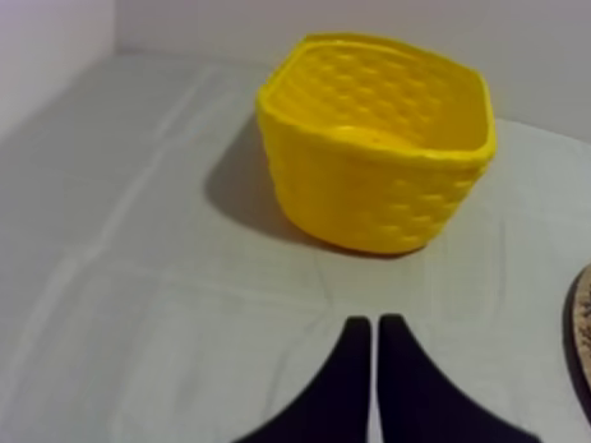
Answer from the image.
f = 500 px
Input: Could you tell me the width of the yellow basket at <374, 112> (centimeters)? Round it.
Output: 18 cm
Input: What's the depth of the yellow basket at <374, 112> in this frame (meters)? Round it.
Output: 0.55 m
